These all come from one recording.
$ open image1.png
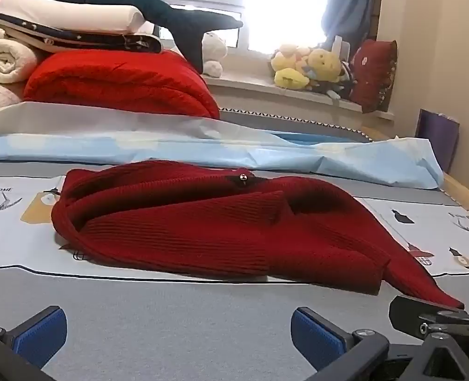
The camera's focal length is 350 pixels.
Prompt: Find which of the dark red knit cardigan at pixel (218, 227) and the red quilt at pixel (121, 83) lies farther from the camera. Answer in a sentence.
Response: When the dark red knit cardigan at pixel (218, 227) and the red quilt at pixel (121, 83) are compared by camera distance, the farther is the red quilt.

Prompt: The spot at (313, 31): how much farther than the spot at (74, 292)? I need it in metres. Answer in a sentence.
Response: Relative to the spot at (74, 292), the spot at (313, 31) is further back by 1.845 m.

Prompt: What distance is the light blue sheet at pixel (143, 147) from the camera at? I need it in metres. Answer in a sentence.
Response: The depth at the light blue sheet at pixel (143, 147) is 0.867 m.

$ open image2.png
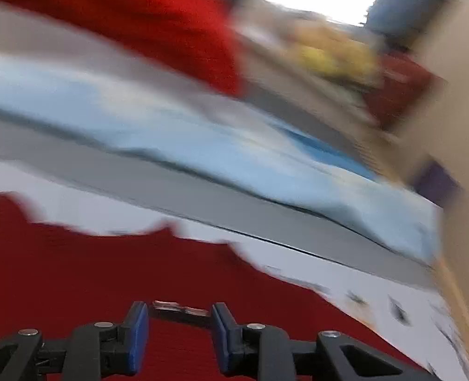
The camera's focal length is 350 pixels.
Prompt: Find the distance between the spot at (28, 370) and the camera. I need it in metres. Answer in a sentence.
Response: Looking through the camera, the spot at (28, 370) is about 0.065 m away.

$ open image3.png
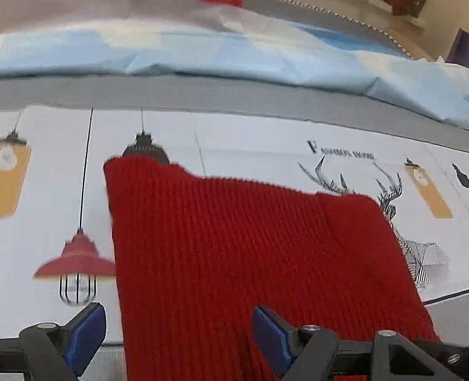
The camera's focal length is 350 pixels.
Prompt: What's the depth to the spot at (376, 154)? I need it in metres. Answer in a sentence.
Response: By my estimate, the spot at (376, 154) is 0.539 m from the camera.

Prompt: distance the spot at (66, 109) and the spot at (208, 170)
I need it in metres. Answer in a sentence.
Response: The straight-line distance between the spot at (66, 109) and the spot at (208, 170) is 0.212 m.

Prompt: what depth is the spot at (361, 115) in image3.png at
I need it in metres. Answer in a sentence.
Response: The depth at the spot at (361, 115) in image3.png is 0.622 m.

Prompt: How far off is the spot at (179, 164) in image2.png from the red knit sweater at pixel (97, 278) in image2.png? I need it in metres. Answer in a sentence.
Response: As the crow flies, the red knit sweater at pixel (97, 278) in image2.png to the spot at (179, 164) in image2.png is 0.283 m.

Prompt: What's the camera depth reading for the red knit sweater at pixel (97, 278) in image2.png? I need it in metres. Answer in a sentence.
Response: The depth of the red knit sweater at pixel (97, 278) in image2.png is 0.312 m.

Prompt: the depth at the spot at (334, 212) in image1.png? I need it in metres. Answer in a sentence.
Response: The distance from the camera to the spot at (334, 212) in image1.png is 0.651 m.

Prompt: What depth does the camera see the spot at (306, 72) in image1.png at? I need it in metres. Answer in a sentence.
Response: The spot at (306, 72) in image1.png appears at a camera distance of 1.585 m.

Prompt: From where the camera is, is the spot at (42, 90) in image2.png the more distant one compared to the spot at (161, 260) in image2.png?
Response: Yep

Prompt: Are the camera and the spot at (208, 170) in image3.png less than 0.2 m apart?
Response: Nope

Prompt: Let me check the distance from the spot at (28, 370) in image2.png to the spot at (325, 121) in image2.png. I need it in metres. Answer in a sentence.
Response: From the spot at (28, 370) in image2.png to the spot at (325, 121) in image2.png it is 1.426 m.

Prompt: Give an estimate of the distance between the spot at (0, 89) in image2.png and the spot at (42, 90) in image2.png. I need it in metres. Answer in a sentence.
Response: In the real scene, the spot at (0, 89) in image2.png and the spot at (42, 90) in image2.png are separated by 0.072 m, point to point.

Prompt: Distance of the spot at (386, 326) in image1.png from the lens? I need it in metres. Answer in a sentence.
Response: The estimated depth of the spot at (386, 326) in image1.png from the camera is 0.419 m.

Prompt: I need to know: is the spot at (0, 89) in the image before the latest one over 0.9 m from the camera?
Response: Nope

